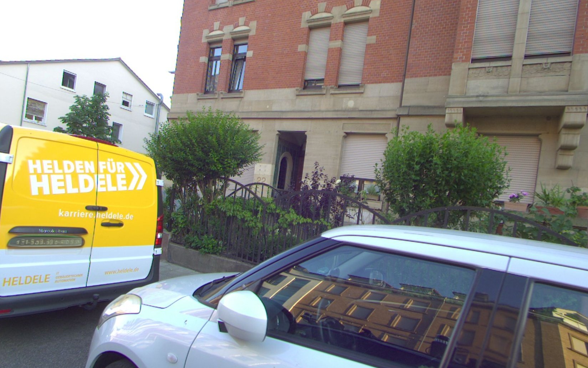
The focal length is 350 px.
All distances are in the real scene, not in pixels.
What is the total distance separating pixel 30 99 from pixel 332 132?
2652cm

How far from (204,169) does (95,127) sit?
82.7 feet

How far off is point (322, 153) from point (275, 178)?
2.31 meters

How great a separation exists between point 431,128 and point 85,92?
33.0 metres

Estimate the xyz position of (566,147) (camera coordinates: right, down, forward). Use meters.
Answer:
(6.17, -0.78, 8.14)

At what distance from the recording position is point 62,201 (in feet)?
10.2

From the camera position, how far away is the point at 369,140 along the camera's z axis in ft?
37.7

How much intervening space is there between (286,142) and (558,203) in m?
8.83

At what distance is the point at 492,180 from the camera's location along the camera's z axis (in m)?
4.46

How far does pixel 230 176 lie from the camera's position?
20.6 ft

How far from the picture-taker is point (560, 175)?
8539 millimetres

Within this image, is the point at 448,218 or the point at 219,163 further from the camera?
the point at 219,163

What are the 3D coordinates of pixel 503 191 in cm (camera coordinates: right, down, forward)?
(259, 9, 440)

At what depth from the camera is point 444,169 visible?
4455 millimetres

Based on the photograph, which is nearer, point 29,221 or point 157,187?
point 29,221

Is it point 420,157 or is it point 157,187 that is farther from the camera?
point 420,157

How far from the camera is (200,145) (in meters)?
6.34

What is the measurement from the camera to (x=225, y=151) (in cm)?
599

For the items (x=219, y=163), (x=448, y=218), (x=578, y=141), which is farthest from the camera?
(x=578, y=141)

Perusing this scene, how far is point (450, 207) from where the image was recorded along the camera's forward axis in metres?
4.76

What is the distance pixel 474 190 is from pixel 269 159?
906cm

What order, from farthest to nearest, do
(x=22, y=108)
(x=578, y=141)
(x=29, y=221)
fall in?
(x=22, y=108) > (x=578, y=141) > (x=29, y=221)

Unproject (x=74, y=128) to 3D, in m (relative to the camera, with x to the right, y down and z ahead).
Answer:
(-15.42, -3.71, 24.59)
